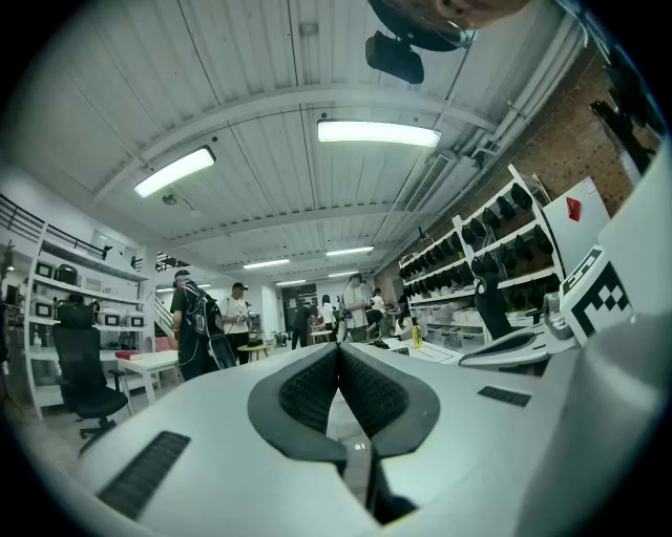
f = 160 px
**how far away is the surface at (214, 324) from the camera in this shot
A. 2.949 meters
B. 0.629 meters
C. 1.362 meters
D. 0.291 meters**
C

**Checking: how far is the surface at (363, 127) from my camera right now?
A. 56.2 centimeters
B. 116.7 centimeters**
B

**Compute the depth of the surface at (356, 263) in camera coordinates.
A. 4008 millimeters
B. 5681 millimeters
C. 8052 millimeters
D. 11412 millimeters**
B

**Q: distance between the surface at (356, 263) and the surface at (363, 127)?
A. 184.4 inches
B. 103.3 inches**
A

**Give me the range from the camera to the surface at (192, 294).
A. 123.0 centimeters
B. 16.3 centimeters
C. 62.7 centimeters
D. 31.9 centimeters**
A

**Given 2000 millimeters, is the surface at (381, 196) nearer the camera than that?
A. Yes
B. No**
B

